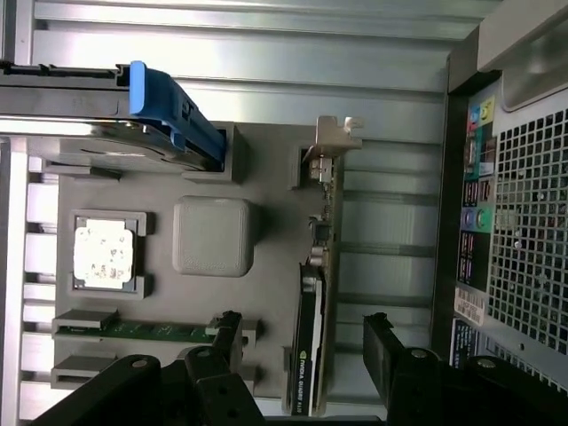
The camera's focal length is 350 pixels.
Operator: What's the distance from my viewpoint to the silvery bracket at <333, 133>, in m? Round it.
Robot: 0.14m
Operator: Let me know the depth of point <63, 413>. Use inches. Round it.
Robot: 3in
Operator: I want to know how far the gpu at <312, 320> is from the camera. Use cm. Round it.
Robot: 19cm
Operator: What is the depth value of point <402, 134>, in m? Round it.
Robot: 0.27m
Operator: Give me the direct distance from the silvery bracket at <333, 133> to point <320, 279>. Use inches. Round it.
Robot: 3in
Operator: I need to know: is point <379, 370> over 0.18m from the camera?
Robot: No
